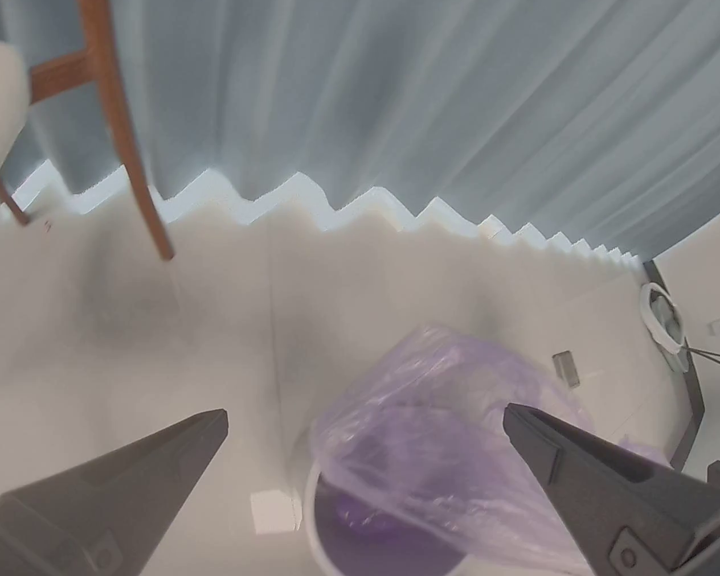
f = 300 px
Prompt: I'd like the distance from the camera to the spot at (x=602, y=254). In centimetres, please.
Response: 122.0cm

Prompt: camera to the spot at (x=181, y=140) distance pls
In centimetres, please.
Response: 43.8cm

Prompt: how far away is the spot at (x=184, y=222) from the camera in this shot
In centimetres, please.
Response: 54.0cm

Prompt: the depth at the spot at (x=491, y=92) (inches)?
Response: 17.7in

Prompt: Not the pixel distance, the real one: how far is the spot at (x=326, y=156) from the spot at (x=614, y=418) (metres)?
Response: 1.199m

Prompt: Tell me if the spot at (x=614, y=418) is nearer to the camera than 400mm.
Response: nope

